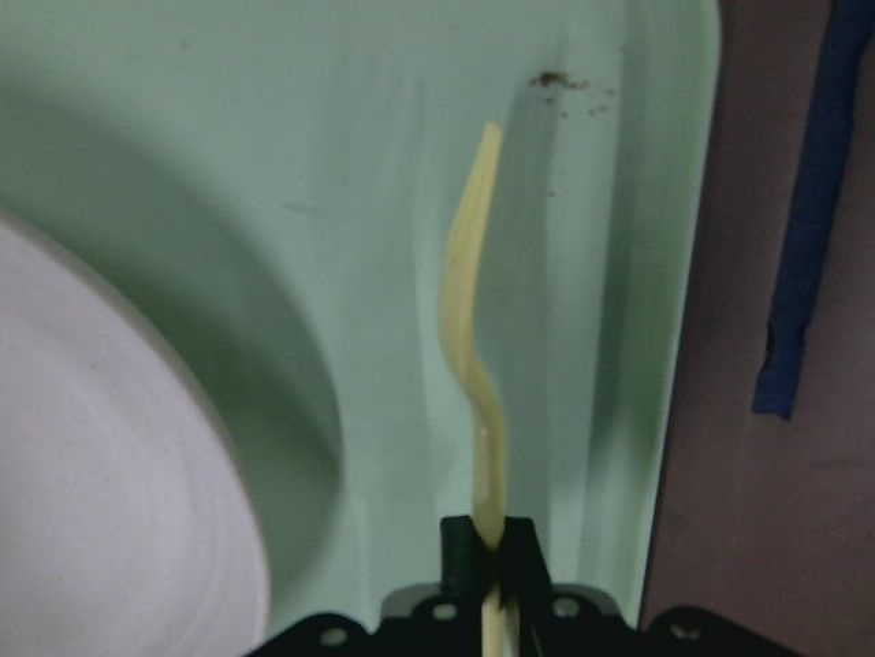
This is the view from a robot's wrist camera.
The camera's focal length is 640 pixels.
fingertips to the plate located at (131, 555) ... 0.100 meters
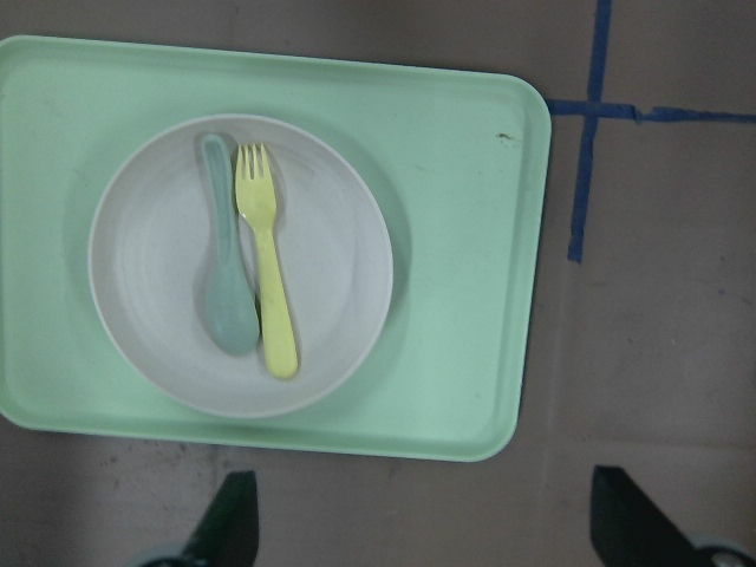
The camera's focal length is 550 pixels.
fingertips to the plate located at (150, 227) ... 0.288 meters
